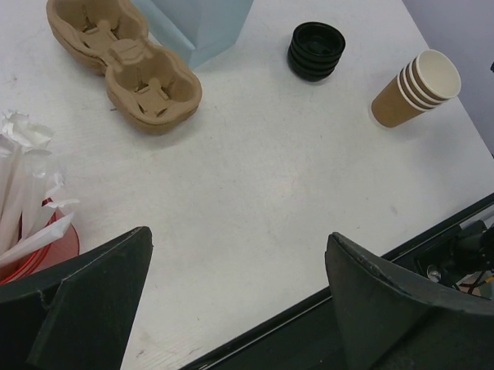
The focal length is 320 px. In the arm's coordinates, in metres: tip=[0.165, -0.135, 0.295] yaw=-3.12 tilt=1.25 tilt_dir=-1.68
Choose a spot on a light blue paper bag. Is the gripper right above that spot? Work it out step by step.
Light blue paper bag: at (198, 28)
Going straight down, the gripper lands at: (169, 283)
Offset right in the image ≈ -0.002 m
Offset up in the image ≈ 0.315 m
Image right, in the arm's axes = (cos(yaw), sin(yaw)) = (cos(-3.12), sin(-3.12)) = (-1.000, -0.022)
Image up, in the arm's axes = (-sin(yaw), cos(yaw)) = (0.022, -1.000)
Move = offset right × image right + offset up × image up = -0.002 × (-1.000, -0.022) + 0.315 × (0.022, -1.000) = (0.009, -0.315) m
New position = tip + move = (0.165, -0.135) + (0.009, -0.315) = (0.174, -0.450) m
Length of the move = √(0.009² + (-0.315)²) = 0.315 m
Lined up (within 0.02 m)? 0.315 ≥ 0.02, so no
